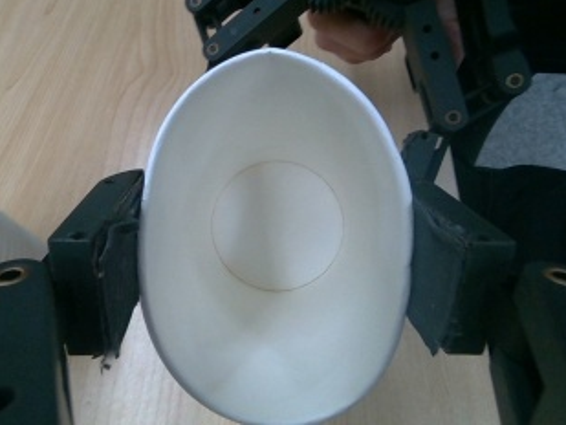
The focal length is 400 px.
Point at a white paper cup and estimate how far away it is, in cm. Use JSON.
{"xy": [277, 226], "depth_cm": 13.1}
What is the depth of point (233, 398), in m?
0.089
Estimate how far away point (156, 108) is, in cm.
29.7
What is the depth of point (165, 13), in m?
0.347
